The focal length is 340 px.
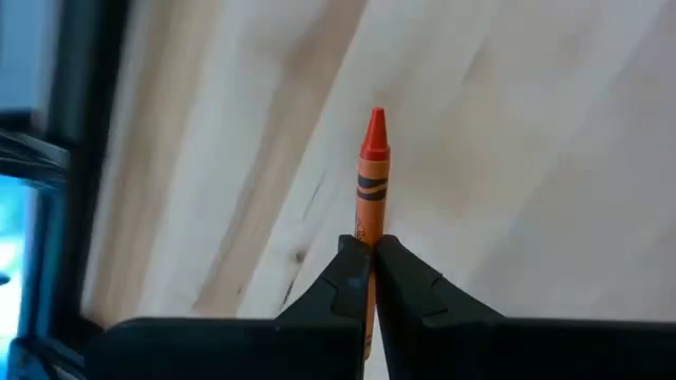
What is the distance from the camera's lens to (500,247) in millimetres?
141

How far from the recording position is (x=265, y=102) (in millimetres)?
149

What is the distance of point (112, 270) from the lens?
0.654ft

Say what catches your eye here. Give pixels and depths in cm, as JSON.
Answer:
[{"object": "orange crayon", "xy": [371, 181], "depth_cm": 9.0}]

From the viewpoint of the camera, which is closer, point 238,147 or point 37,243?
point 238,147

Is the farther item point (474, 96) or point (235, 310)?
point (235, 310)

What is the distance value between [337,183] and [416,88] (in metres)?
0.051

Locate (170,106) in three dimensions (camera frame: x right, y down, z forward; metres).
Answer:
(-0.080, -0.041, 0.161)

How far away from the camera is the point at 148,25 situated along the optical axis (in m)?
0.153

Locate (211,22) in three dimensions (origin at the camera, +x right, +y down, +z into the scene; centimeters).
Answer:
(-5.5, -7.3, 14.5)

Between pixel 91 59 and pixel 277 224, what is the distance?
111mm

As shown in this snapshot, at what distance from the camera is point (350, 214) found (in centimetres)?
15.3

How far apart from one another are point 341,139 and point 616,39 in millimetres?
102

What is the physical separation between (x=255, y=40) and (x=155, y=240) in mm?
118

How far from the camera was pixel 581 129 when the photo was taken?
0.403 feet

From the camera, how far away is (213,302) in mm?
187

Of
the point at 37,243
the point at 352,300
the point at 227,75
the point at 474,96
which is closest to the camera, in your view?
the point at 352,300

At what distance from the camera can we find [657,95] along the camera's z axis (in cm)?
11.5
